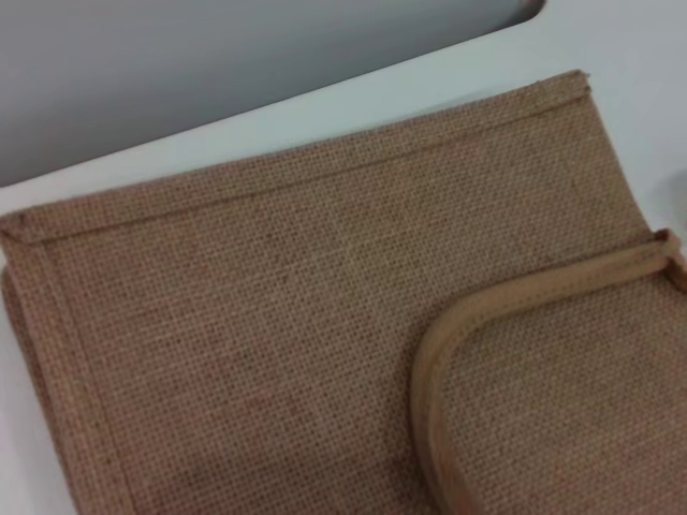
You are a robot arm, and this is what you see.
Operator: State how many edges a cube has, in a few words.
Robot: Twelve edges.
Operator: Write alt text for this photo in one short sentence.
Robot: A close-up of a coarse brown woven bag with a curved handle, lying on a white surface.
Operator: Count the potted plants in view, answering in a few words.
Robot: None are visible.
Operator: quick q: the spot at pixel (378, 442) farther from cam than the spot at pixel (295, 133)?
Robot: no
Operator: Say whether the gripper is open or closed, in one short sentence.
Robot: I can't tell, because no gripper fingers are clearly visible in the photo.
